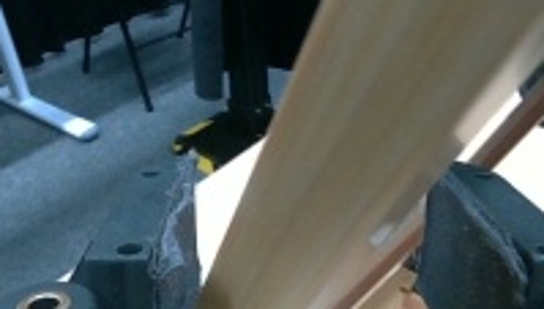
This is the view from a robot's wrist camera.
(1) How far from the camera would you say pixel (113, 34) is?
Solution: About 251 centimeters
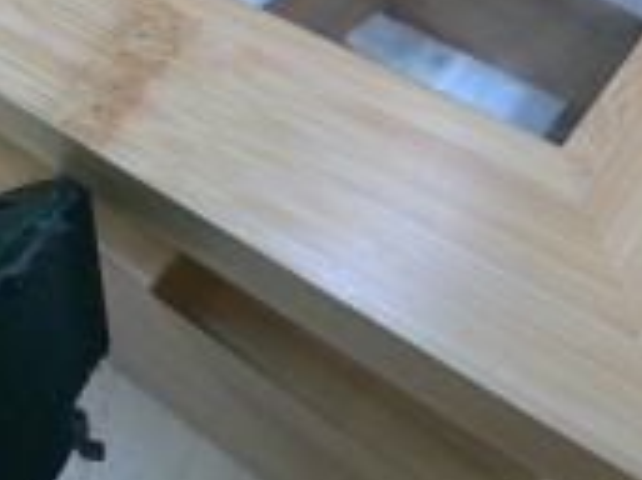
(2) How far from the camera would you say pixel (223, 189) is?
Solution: About 8 centimeters
